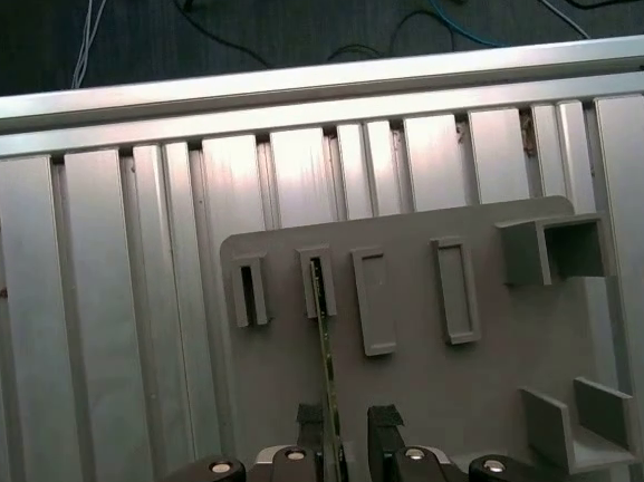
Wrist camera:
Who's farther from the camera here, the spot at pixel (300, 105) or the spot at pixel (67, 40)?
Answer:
spot at pixel (67, 40)
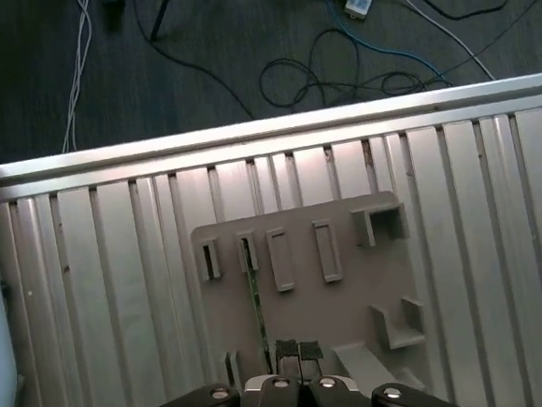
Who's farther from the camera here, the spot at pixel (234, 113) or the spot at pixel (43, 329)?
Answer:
spot at pixel (234, 113)
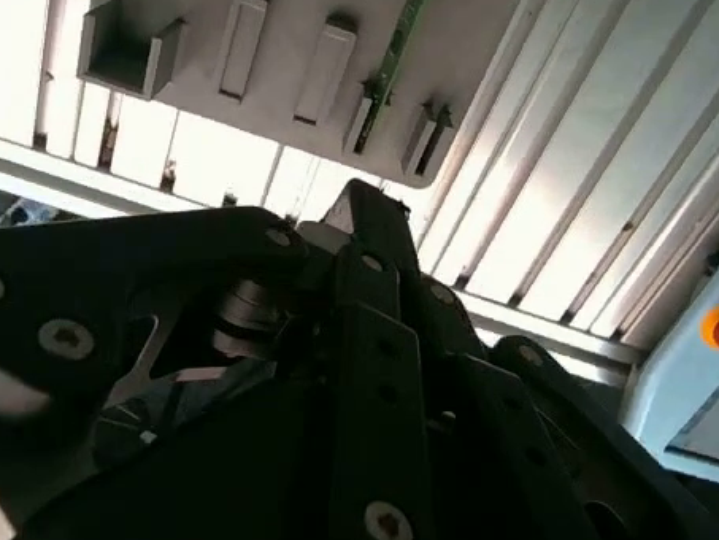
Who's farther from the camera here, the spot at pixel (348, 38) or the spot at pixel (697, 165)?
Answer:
spot at pixel (697, 165)
